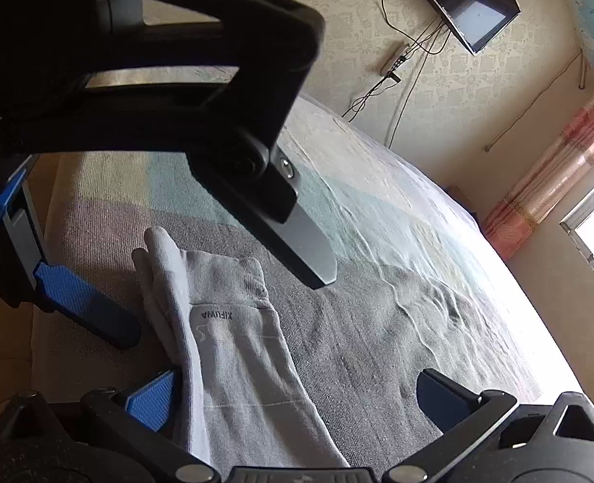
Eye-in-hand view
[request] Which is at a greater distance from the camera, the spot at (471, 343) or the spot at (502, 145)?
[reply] the spot at (502, 145)
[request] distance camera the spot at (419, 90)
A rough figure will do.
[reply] approx. 173 cm
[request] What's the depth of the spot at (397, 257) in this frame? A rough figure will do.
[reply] approx. 47 cm
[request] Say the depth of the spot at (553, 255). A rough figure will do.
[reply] approx. 205 cm
